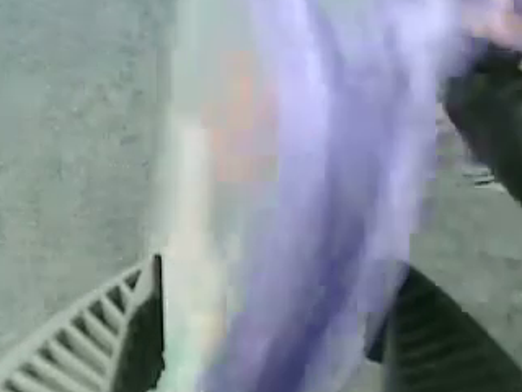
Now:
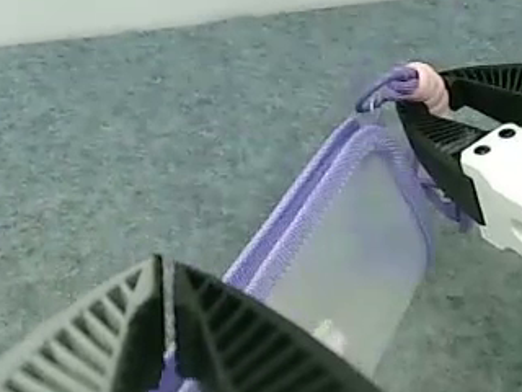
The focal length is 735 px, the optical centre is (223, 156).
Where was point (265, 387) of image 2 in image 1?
on the gripper
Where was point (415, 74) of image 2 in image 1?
out of view
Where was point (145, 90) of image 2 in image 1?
out of view
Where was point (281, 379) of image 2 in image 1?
on the gripper
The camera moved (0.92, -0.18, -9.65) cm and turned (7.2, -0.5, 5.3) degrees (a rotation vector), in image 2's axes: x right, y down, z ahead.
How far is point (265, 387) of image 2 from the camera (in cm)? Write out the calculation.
In image 1: it moves with the camera, so can't triangulate
Depth ≈ 9.9 cm
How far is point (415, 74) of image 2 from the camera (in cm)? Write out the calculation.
In image 1: out of view, so can't triangulate
Depth ≈ 28.3 cm
